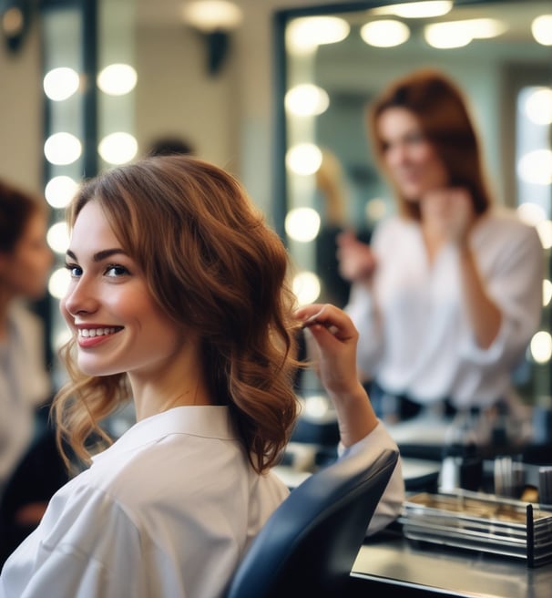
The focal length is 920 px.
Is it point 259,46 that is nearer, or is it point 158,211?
point 158,211

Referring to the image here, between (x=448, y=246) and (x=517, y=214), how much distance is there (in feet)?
0.83

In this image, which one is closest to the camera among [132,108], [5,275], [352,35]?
[5,275]

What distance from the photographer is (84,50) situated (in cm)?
299

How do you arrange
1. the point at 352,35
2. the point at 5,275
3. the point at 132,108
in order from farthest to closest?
the point at 132,108
the point at 352,35
the point at 5,275

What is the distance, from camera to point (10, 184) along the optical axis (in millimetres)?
2438

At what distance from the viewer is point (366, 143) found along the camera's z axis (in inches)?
110

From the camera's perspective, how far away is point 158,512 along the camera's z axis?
2.74 feet

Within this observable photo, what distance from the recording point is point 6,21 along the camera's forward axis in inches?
125

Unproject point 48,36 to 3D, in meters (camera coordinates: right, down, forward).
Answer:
(-0.79, -0.90, 3.18)

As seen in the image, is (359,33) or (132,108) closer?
(359,33)

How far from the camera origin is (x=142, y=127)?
400 centimetres

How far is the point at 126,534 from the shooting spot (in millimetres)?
816

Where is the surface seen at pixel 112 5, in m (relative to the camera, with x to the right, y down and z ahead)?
(-0.60, -1.07, 3.35)

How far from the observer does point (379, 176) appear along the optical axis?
278 cm

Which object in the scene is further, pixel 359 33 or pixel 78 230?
pixel 359 33

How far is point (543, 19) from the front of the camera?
2.56 meters

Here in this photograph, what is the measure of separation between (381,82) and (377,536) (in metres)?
1.92

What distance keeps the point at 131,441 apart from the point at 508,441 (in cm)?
121

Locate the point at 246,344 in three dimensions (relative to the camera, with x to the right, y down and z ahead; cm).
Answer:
(-3, 5, 97)

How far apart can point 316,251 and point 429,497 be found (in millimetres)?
1692

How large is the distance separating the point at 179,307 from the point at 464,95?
1.94 m

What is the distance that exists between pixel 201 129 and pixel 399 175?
5.58 feet
